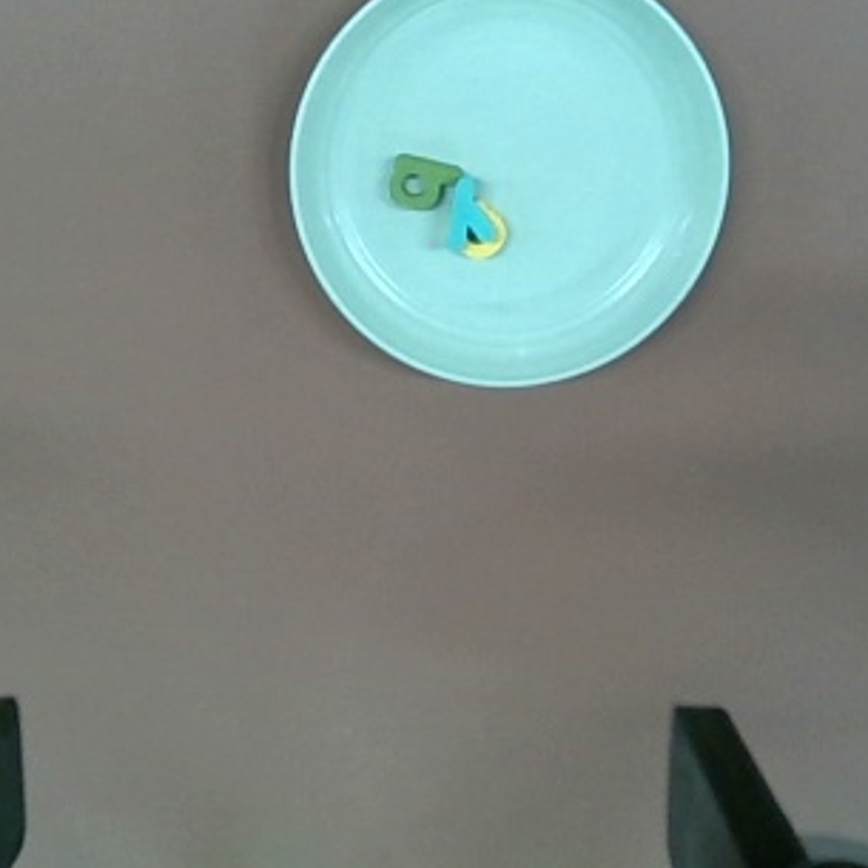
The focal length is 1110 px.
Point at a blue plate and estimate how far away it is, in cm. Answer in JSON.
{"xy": [530, 69], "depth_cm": 50.6}
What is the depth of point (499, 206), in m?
0.524
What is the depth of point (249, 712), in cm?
60.9
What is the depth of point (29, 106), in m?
0.517
